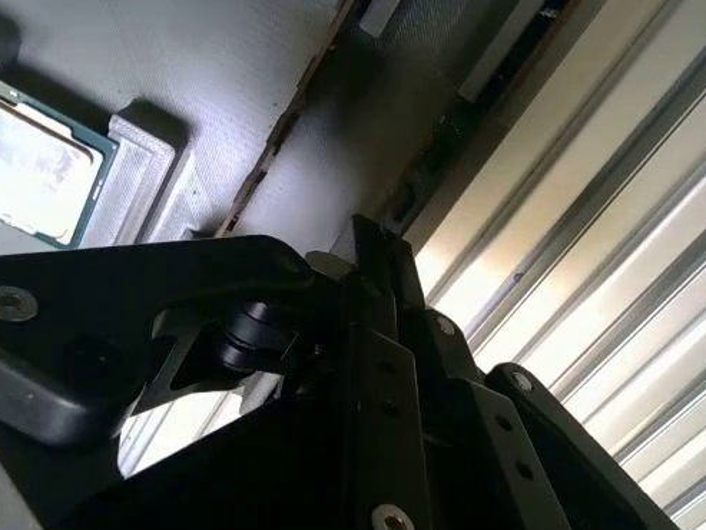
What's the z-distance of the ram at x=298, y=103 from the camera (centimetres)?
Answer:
14 cm
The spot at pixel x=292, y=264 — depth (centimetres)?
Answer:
11 cm
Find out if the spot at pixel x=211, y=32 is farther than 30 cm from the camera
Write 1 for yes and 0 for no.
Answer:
0
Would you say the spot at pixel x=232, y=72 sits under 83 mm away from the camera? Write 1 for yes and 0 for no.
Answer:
0
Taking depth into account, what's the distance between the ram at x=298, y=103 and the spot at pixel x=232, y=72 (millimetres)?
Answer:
18 mm
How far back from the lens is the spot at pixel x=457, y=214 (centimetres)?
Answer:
17 cm
